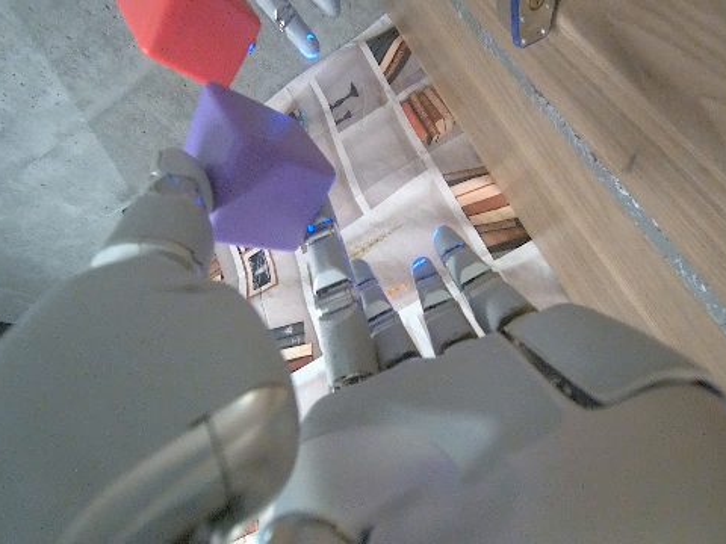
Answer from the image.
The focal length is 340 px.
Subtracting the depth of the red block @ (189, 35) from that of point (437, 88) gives 19.2 in.
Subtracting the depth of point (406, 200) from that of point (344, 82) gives 8.1 in.
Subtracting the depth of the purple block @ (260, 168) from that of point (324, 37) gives 28.3 in.
